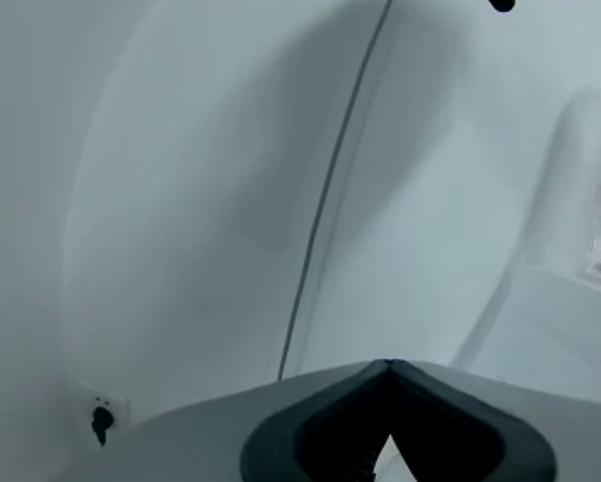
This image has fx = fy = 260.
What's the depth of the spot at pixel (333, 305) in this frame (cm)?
roughly 31.7 centimetres
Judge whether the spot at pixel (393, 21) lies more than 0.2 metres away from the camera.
yes
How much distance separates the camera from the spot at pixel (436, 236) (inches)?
roughly 11.8 inches
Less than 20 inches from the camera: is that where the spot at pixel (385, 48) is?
yes
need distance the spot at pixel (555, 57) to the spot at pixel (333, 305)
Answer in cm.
roughly 54.7 centimetres
